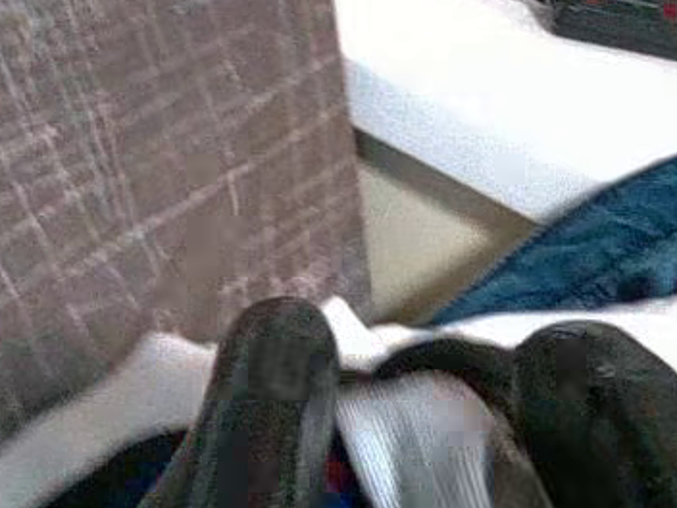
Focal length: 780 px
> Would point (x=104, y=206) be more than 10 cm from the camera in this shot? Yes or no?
yes
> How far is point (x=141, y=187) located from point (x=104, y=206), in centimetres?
1.6
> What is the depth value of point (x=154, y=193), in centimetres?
29.8
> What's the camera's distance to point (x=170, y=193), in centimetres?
30.2
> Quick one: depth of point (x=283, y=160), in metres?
0.338
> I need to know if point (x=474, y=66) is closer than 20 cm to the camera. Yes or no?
no
